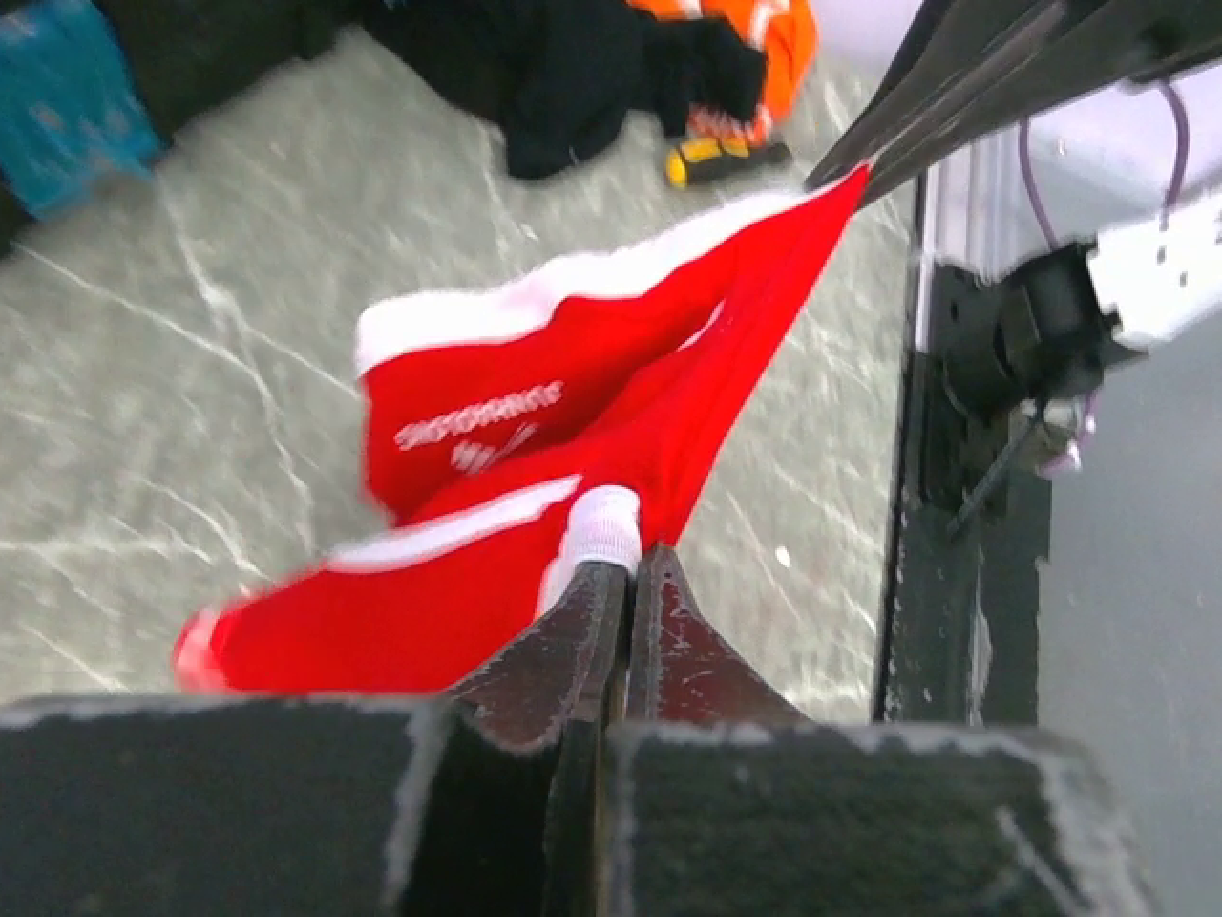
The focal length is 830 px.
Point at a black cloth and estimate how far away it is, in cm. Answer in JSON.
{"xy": [545, 65], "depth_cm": 50.2}
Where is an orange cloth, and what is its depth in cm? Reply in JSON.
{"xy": [776, 37], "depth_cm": 57.6}
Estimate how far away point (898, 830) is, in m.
0.031
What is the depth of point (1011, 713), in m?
0.543
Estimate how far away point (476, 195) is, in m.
0.526
